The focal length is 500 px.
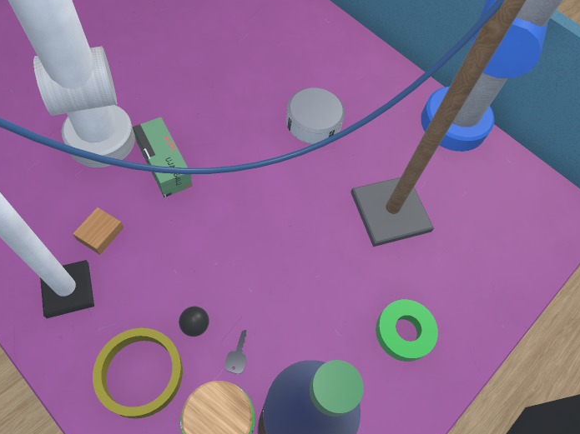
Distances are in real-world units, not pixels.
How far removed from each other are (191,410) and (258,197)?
333 millimetres

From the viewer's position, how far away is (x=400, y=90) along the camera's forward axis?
2.650 feet

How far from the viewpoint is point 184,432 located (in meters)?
0.418

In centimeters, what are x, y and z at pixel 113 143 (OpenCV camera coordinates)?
(-23.6, -9.9, 67.2)

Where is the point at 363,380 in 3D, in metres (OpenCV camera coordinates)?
(0.087, 0.193, 0.594)

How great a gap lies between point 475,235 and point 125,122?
50.8 centimetres

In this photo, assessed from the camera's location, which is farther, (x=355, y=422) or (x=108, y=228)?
(x=108, y=228)

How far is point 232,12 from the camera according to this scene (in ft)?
2.805

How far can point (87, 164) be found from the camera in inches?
26.93

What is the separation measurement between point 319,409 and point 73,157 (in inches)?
21.07

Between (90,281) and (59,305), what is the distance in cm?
4.3

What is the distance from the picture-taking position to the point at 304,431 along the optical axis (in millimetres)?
356

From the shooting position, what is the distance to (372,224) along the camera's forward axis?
67.4cm

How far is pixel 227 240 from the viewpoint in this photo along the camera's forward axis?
2.168 feet

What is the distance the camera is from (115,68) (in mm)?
776

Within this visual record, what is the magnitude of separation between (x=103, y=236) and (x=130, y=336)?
13.6cm

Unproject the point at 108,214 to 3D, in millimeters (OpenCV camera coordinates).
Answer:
(-232, -3, 642)

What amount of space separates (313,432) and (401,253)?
0.362 metres

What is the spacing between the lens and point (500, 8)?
0.387 meters
